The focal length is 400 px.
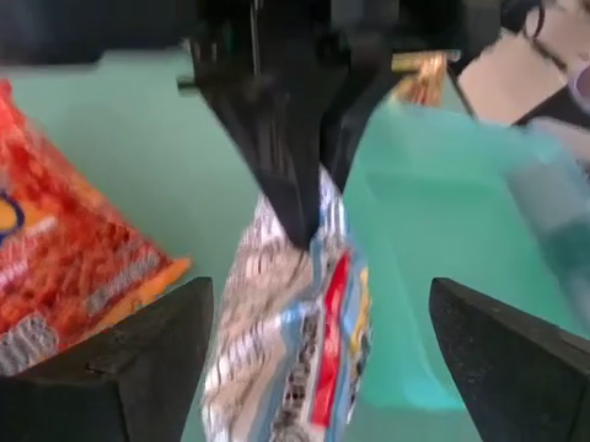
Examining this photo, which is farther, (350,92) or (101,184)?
(101,184)

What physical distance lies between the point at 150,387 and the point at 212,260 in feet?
0.506

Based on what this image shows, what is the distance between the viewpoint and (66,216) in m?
0.160

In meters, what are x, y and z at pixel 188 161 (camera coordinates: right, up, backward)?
(-0.066, 0.037, -0.247)

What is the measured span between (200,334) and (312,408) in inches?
1.34

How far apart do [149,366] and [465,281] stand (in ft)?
0.946

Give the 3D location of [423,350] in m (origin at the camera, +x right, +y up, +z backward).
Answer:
(0.056, -0.056, -0.173)

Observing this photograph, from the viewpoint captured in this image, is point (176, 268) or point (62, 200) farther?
point (176, 268)

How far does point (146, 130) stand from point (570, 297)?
0.386 meters

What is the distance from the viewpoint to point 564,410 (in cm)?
6.2

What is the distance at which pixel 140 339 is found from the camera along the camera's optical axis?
0.227 ft

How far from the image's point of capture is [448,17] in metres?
0.151

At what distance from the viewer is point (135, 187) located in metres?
0.221

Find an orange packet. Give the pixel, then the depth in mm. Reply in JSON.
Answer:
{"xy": [1, 270], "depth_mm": 139}

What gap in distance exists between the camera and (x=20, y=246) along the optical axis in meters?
0.145

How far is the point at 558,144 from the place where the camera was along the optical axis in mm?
376

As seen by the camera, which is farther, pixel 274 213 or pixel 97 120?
pixel 97 120

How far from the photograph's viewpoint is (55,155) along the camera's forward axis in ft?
0.568
